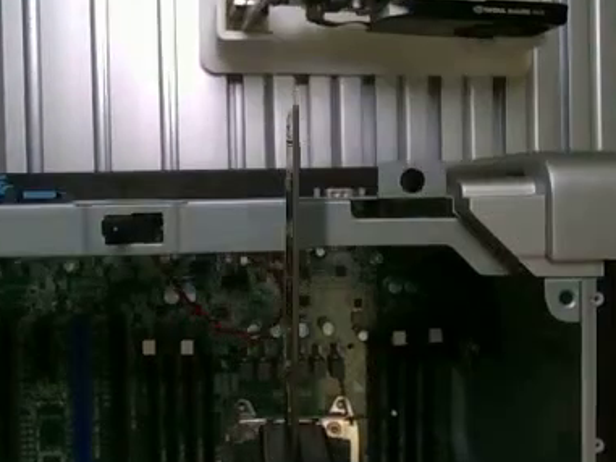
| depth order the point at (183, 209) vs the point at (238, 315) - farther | The point at (238, 315) |
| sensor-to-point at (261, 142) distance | 0.37 m |
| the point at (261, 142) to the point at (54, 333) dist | 0.16 m |
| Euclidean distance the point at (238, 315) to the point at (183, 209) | 0.17 m |
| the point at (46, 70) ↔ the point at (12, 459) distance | 0.22 m |
